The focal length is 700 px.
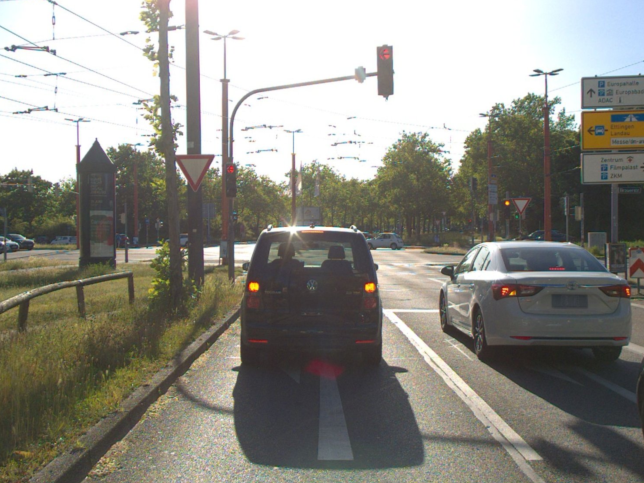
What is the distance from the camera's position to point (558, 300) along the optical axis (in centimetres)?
824

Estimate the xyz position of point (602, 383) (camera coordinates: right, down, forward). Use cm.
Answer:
(299, 144, 750)

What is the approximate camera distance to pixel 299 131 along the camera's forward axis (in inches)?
3136

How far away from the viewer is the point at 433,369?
822 cm

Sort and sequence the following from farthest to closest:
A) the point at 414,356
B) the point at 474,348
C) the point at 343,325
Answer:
the point at 474,348
the point at 414,356
the point at 343,325

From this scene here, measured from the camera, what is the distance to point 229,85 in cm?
3986

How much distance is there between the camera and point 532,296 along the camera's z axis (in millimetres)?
8224

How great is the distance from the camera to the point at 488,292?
8.85 meters

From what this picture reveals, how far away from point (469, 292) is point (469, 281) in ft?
0.58

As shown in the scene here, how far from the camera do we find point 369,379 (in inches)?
305

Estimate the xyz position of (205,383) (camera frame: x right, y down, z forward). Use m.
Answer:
(-1.25, 1.44, 7.54)

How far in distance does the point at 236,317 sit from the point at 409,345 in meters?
4.00

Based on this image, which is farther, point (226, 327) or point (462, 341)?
point (226, 327)

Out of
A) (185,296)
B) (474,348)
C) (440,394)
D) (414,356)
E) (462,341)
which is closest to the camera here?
(440,394)

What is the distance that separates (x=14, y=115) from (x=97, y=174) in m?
7.49

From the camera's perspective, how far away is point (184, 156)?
1440 cm

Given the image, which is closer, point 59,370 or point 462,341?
point 59,370

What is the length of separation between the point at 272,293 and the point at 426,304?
28.5ft

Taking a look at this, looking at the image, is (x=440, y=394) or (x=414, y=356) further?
(x=414, y=356)

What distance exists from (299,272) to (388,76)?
335 inches

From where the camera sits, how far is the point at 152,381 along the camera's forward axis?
6.61 m

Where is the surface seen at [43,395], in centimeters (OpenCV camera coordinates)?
(-235, 124, 594)

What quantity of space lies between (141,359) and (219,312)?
482 centimetres
